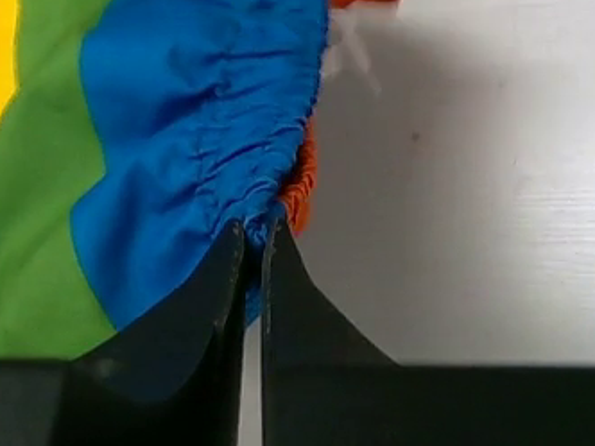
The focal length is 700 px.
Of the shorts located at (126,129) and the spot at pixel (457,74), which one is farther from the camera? The spot at pixel (457,74).
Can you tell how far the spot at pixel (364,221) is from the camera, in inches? 21in.
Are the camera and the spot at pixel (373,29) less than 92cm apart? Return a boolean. True
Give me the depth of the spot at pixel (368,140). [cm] 54cm.
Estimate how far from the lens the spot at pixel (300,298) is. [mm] 101mm.
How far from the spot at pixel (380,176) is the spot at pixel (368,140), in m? 0.03m.
